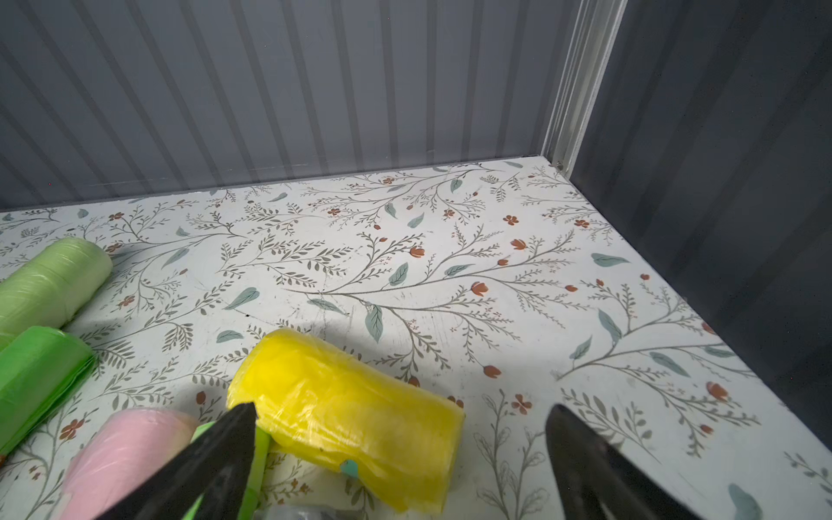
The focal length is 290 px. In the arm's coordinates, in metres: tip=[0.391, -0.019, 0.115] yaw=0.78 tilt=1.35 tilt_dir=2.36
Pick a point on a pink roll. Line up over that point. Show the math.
Pink roll: at (143, 436)
Where the gripper would land: (410, 482)
Gap right in the picture ≈ -0.138 m
Gap up in the picture ≈ 0.018 m
Picture right, in the arm's axes = (cos(yaw), sin(yaw)) = (cos(0.78), sin(0.78)) = (0.711, 0.703)
Picture up, in the arm's axes = (-sin(yaw), cos(yaw)) = (-0.703, 0.711)
Move = gap right × picture right + gap up × picture up = -0.138 × (0.711, 0.703) + 0.018 × (-0.703, 0.711) = (-0.111, -0.084) m
New position = tip + move = (0.391, -0.019) + (-0.111, -0.084) = (0.280, -0.103) m
Distance to move = √((-0.111)² + (-0.084)²) = 0.139 m
Lined up already (within 0.02 m)? 0.139 ≥ 0.02, so no
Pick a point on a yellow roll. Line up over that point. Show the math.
Yellow roll: at (342, 416)
Where the gripper would land: (410, 482)
Gap right in the picture ≈ -0.035 m
Gap up in the picture ≈ 0.027 m
Picture right, in the arm's axes = (cos(yaw), sin(yaw)) = (cos(0.78), sin(0.78)) = (0.711, 0.703)
Picture up, in the arm's axes = (-sin(yaw), cos(yaw)) = (-0.703, 0.711)
Move = gap right × picture right + gap up × picture up = -0.035 × (0.711, 0.703) + 0.027 × (-0.703, 0.711) = (-0.044, -0.005) m
New position = tip + move = (0.391, -0.019) + (-0.044, -0.005) = (0.347, -0.024) m
Distance to move = √((-0.044)² + (-0.005)²) = 0.044 m
Lined up already (within 0.02 m)? 0.044 ≥ 0.02, so no
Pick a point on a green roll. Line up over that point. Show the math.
Green roll: at (70, 286)
Where the gripper would land: (410, 482)
Gap right in the picture ≈ -0.296 m
Gap up in the picture ≈ 0.137 m
Picture right, in the arm's axes = (cos(yaw), sin(yaw)) = (cos(0.78), sin(0.78)) = (0.711, 0.703)
Picture up, in the arm's axes = (-sin(yaw), cos(yaw)) = (-0.703, 0.711)
Move = gap right × picture right + gap up × picture up = -0.296 × (0.711, 0.703) + 0.137 × (-0.703, 0.711) = (-0.307, -0.111) m
New position = tip + move = (0.391, -0.019) + (-0.307, -0.111) = (0.084, -0.130) m
Distance to move = √((-0.307)² + (-0.111)²) = 0.326 m
Lined up already (within 0.02 m)? 0.326 ≥ 0.02, so no
